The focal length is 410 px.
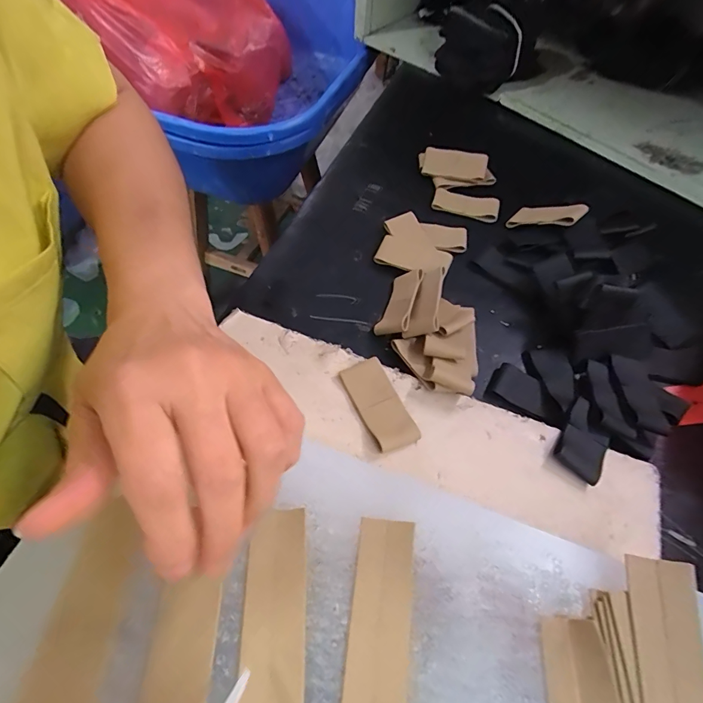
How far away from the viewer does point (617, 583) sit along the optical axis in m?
0.194

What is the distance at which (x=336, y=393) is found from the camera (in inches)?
10.35

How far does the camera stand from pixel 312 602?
0.187 m

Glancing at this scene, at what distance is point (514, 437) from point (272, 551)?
0.525ft

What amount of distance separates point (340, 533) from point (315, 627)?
40 millimetres

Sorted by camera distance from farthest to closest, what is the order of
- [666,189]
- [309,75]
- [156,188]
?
[309,75] > [666,189] > [156,188]

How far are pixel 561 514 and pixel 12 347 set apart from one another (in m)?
0.315

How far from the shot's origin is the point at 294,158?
2.066 feet

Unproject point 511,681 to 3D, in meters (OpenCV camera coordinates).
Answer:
(0.069, 0.143, 0.178)

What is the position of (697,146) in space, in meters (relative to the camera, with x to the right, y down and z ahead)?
(0.388, -0.230, 0.459)

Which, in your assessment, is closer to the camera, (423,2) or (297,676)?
(297,676)

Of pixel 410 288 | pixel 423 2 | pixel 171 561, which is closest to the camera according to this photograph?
pixel 171 561

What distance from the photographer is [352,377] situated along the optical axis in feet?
0.868

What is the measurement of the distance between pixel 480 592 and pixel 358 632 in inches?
2.37

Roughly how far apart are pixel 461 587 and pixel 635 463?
0.484ft

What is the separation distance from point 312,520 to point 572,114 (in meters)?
0.503

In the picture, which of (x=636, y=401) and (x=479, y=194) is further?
(x=479, y=194)

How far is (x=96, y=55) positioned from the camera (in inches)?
10.31

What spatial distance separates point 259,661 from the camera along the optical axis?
17.3cm

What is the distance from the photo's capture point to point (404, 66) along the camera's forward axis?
53.7 centimetres

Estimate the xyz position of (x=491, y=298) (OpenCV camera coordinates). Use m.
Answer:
(0.118, -0.045, 0.346)

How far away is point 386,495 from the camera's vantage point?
0.212m

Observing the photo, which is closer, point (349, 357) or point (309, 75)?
point (349, 357)
